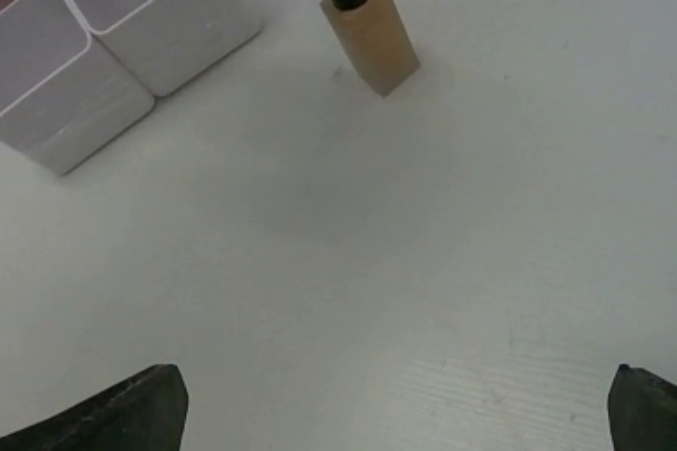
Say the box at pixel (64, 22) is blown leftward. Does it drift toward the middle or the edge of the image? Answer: The edge.
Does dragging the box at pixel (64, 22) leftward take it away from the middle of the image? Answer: Yes.
